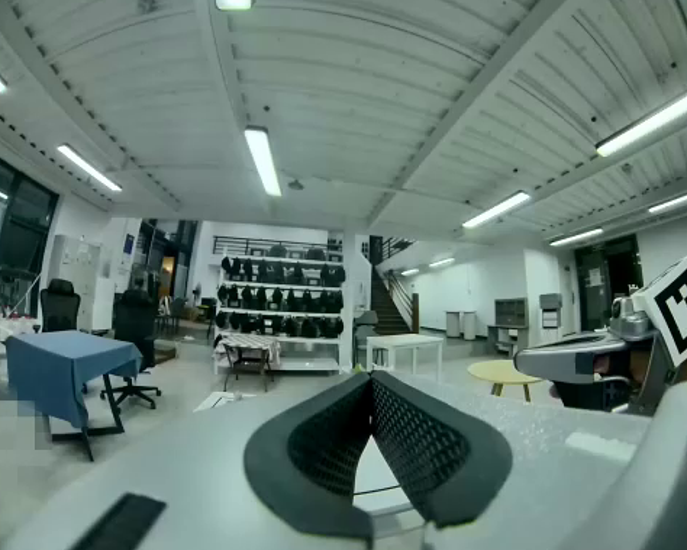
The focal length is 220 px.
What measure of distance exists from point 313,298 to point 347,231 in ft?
4.879

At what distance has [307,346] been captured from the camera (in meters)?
4.364

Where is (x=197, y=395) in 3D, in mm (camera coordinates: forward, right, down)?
(2271, -1778, 1454)

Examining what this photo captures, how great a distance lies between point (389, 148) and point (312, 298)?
245.7 centimetres

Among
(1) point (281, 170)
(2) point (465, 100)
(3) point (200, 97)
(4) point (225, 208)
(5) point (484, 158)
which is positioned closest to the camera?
(2) point (465, 100)

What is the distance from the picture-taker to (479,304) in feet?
15.860

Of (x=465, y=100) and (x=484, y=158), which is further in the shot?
(x=484, y=158)

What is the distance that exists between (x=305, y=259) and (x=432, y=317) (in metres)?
4.269

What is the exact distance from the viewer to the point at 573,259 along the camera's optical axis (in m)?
3.881

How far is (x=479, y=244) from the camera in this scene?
454.3 centimetres

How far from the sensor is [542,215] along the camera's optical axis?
314.1 centimetres

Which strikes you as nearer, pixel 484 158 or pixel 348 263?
pixel 484 158

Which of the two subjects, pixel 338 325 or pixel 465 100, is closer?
pixel 465 100

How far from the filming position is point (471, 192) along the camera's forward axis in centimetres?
287.8

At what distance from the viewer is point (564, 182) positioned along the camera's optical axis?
6.388 ft

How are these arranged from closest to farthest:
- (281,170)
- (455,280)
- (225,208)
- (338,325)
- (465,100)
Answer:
(465,100)
(281,170)
(338,325)
(225,208)
(455,280)

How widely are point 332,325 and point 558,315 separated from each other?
4321 millimetres

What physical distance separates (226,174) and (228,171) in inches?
3.97

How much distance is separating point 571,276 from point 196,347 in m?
8.632

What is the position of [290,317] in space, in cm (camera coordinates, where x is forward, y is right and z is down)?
(347.6, -84.8, 67.3)

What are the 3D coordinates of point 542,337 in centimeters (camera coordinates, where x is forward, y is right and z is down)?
(351.7, 421.4, 142.7)

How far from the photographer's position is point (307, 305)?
351.6 cm

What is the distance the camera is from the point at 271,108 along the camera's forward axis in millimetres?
1707
